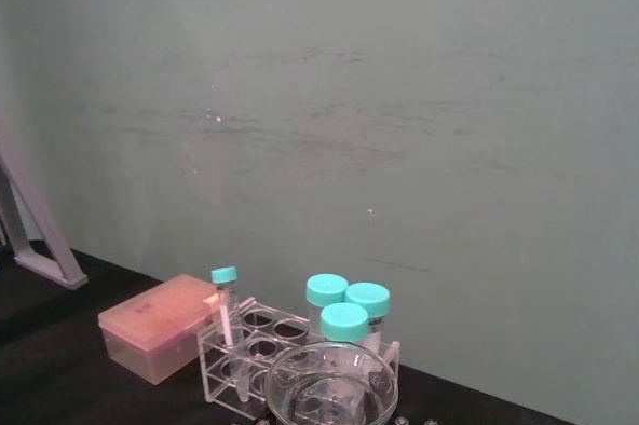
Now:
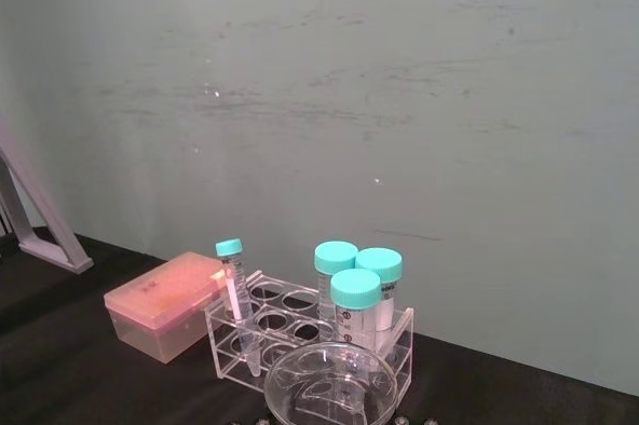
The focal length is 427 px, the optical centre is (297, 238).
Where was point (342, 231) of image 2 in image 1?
[334, 262]
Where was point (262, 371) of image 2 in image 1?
[250, 397]
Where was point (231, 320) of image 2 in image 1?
[222, 346]
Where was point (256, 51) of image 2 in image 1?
[258, 81]
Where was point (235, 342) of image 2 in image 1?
[225, 367]
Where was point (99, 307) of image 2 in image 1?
[93, 326]
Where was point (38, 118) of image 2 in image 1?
[40, 131]
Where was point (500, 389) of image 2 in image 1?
[480, 424]
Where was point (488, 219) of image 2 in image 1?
[476, 254]
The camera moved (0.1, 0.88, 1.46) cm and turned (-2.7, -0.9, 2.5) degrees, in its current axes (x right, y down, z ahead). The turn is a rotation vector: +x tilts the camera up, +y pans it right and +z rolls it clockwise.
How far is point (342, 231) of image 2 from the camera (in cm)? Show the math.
Match in image 1: (334, 262)
Lens distortion: small
With the camera's turn undone = (334, 262) rotated by (2.7, 0.9, -2.5) degrees = (341, 240)
Parallax in y = 240 - 231 = 9 px, too small to triangulate
Depth ≈ 76.0 cm
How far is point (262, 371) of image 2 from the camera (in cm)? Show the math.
Match in image 1: (250, 397)
Lens distortion: small
With the camera's turn undone = (250, 397) rotated by (2.7, 0.9, -2.5) degrees = (264, 376)
Parallax in y = 376 - 371 = 5 px, too small to triangulate
Depth ≈ 37.7 cm
